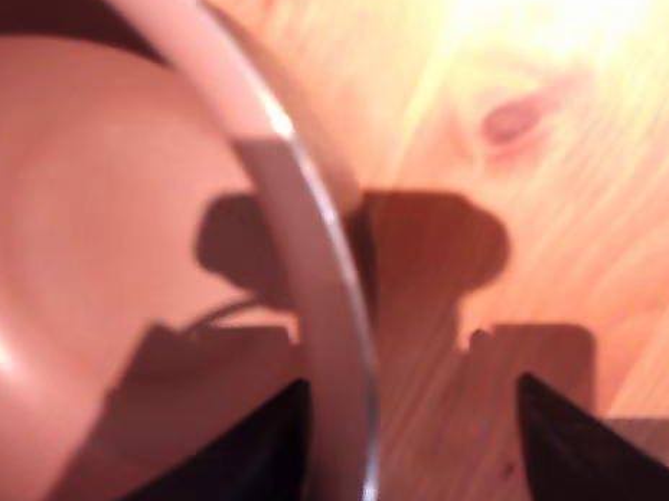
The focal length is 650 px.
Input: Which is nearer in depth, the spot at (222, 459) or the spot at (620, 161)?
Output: the spot at (222, 459)
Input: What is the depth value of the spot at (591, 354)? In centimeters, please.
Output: 20.1 cm
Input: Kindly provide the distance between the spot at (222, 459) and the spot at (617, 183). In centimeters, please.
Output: 14.4 cm
